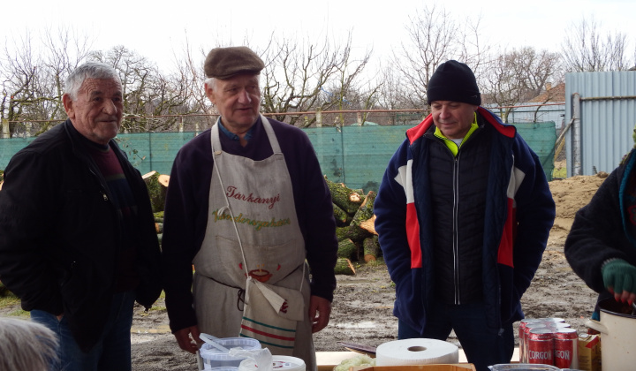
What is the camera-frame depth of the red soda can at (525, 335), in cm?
182.4
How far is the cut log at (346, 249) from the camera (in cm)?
842.2
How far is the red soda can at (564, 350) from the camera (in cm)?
176.8
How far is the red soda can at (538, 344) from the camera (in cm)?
175.3
